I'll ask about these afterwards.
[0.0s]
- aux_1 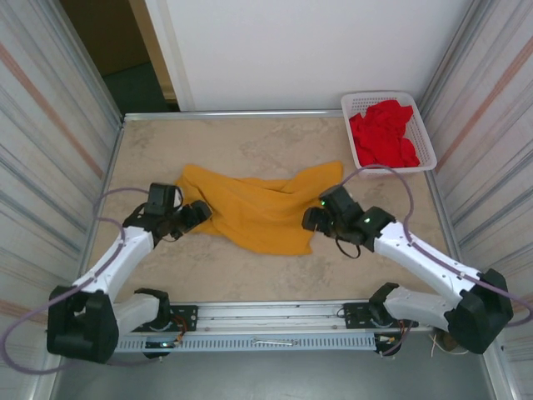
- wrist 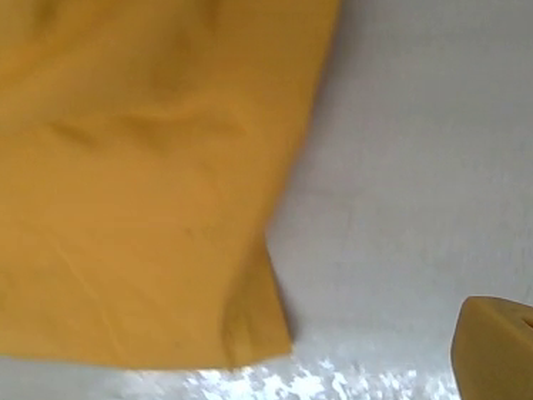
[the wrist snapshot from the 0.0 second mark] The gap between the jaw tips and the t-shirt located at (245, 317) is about twelve centimetres.
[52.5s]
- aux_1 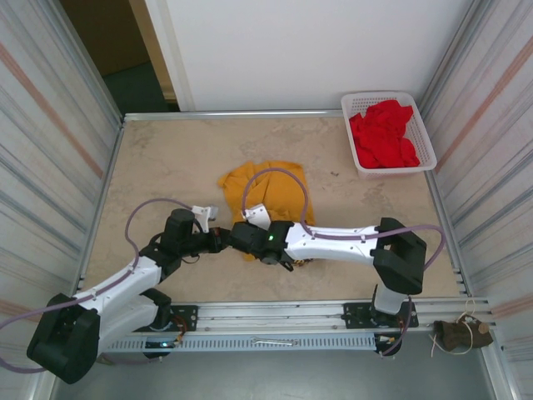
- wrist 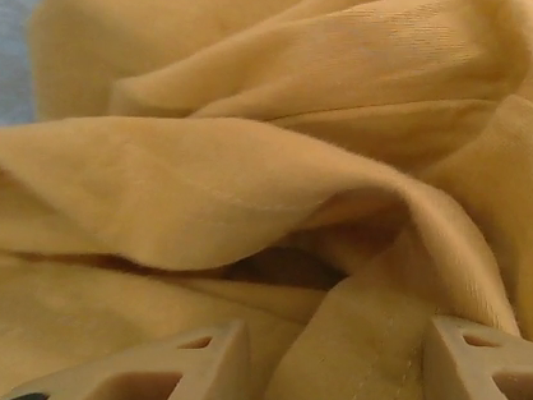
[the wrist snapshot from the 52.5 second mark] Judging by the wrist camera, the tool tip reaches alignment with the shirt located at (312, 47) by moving up.
